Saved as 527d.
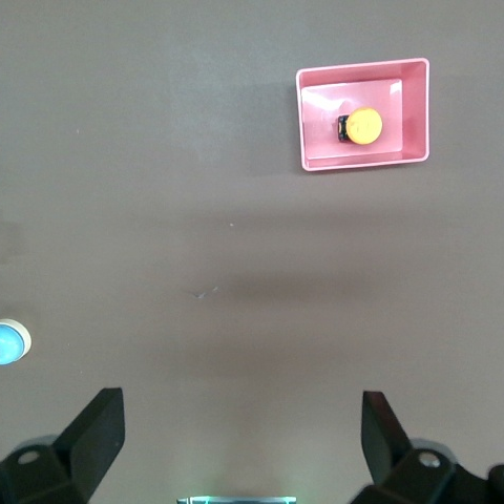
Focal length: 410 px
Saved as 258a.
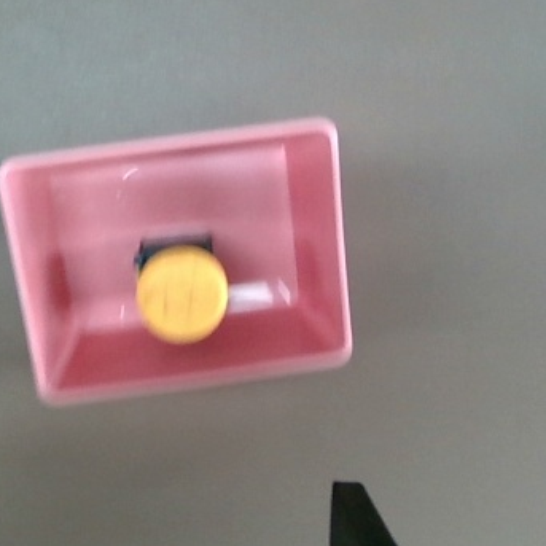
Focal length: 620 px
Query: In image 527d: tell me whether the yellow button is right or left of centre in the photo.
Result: right
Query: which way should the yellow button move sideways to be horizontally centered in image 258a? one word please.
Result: right
